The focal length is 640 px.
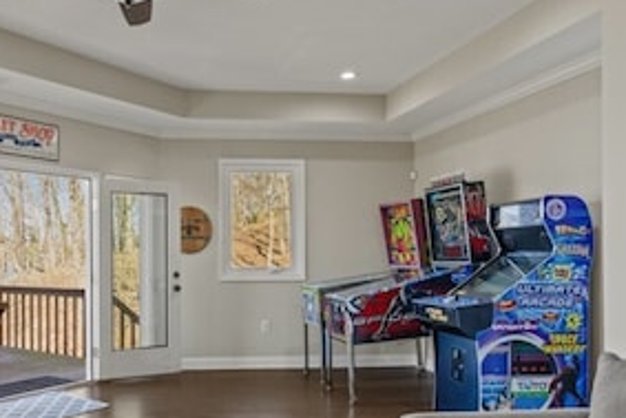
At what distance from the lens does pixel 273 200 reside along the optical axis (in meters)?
7.35

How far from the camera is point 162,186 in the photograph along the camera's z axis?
667 centimetres

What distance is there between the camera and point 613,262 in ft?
10.3

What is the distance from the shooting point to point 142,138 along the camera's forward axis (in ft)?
22.0

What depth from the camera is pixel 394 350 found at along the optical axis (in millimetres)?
7479

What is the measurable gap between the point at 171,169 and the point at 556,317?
406cm

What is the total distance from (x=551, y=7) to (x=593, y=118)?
38.1 inches

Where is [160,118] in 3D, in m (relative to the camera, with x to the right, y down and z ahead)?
(-1.55, -0.90, 6.39)

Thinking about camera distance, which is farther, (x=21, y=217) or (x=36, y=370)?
(x=21, y=217)

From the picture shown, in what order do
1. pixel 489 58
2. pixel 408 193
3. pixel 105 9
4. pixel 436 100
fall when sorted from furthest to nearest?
1. pixel 408 193
2. pixel 436 100
3. pixel 489 58
4. pixel 105 9

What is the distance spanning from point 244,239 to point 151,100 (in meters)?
1.95

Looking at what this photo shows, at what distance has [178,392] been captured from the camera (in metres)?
5.69

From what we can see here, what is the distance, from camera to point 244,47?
210 inches

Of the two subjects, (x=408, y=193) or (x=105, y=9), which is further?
(x=408, y=193)

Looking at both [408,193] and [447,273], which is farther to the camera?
[408,193]

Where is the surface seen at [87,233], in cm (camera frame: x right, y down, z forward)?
(-229, 24, 622)

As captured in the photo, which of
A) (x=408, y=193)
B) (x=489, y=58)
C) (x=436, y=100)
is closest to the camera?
(x=489, y=58)

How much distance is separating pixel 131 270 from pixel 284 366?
2.03m

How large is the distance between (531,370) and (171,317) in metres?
3.57

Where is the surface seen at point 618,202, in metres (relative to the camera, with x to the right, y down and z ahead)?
(1.28, -0.01, 3.12)

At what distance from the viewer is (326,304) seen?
613 cm

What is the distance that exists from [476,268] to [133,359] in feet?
11.1

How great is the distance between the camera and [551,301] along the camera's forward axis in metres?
4.69
